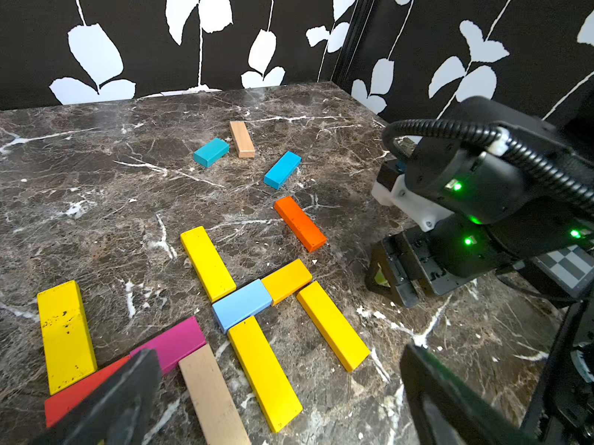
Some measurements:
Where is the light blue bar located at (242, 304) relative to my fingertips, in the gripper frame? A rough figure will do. Left: 36 mm; down: 114 mm; forward: 138 mm.
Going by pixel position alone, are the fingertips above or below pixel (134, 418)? Above.
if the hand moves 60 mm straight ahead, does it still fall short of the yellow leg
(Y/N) Y.
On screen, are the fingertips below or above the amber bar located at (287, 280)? Below.
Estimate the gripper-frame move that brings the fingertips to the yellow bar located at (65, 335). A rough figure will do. Left: 185 mm; down: 99 mm; forward: 89 mm.
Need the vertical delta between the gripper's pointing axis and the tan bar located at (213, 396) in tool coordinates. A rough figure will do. Down: 139 mm.
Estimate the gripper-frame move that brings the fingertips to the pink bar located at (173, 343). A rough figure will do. Left: 96 mm; down: 117 mm; forward: 95 mm.
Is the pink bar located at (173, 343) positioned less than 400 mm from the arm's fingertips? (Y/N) Y.
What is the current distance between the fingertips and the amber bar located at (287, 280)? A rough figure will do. 206 mm.
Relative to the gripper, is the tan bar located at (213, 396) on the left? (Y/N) Y.
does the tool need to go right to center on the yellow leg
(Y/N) Y.
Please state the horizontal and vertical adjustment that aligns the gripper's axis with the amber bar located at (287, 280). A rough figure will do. Right: 13 mm; down: 112 mm.
